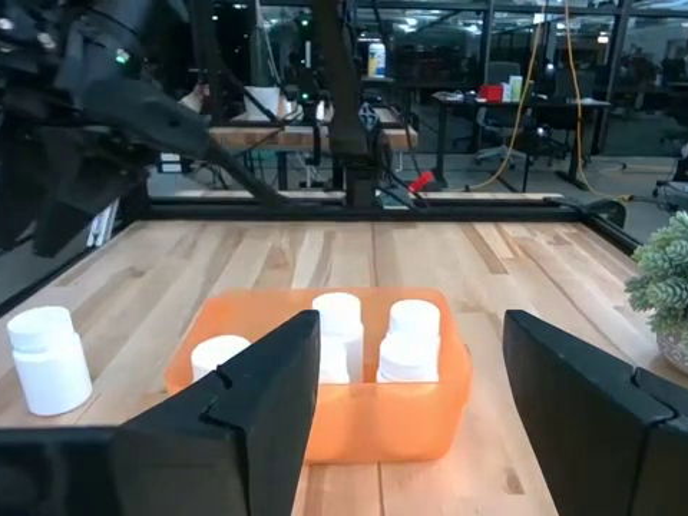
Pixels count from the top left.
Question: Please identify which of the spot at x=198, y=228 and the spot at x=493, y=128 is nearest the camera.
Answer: spot at x=198, y=228

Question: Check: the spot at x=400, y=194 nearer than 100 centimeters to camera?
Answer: Yes

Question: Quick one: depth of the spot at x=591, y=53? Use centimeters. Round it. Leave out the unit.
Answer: 357

